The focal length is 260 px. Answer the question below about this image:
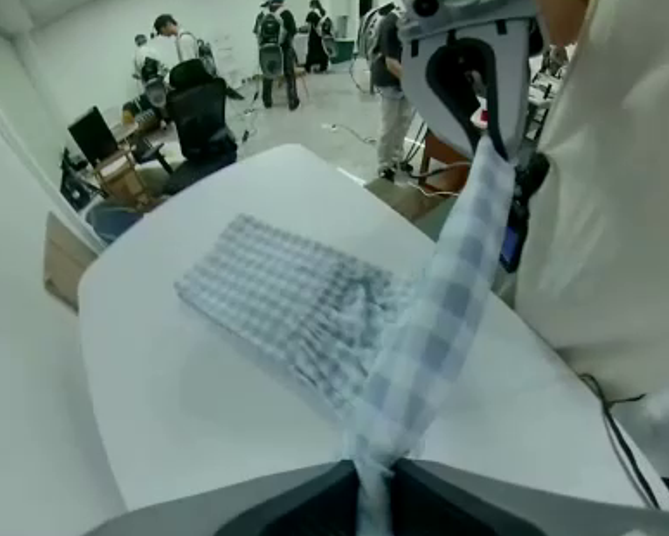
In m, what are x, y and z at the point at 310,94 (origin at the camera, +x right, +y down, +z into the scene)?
(-0.442, -2.775, 4.026)

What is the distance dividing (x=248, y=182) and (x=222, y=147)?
179.1cm

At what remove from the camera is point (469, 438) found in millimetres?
226

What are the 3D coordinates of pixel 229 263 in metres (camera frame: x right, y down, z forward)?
(-0.169, -0.011, 0.422)

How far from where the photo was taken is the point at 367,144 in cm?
279.9

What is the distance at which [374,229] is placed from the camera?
0.439m

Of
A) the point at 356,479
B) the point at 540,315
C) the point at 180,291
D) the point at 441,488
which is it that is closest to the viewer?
the point at 441,488

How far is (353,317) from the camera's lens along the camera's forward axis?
338 mm

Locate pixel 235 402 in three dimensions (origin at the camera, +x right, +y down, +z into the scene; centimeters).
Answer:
(-12.8, 15.9, 29.1)

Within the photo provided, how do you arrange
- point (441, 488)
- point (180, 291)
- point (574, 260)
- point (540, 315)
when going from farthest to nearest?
point (180, 291) > point (540, 315) > point (574, 260) > point (441, 488)

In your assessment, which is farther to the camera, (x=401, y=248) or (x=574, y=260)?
(x=401, y=248)

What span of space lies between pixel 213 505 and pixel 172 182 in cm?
233.1

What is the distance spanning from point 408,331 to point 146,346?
42.0 cm

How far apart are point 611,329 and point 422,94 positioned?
1.098 ft

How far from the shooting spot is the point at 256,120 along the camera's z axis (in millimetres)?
3556

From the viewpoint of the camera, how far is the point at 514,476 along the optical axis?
18.8 centimetres

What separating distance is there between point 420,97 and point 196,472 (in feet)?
1.431

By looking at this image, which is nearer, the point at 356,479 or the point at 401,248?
the point at 356,479

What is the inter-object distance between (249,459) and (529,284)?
43.0 cm

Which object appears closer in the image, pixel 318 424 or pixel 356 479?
pixel 356 479

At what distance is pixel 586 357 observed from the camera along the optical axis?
0.242 metres

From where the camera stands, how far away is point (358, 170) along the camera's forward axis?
247.4cm

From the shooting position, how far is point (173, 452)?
10.23 inches
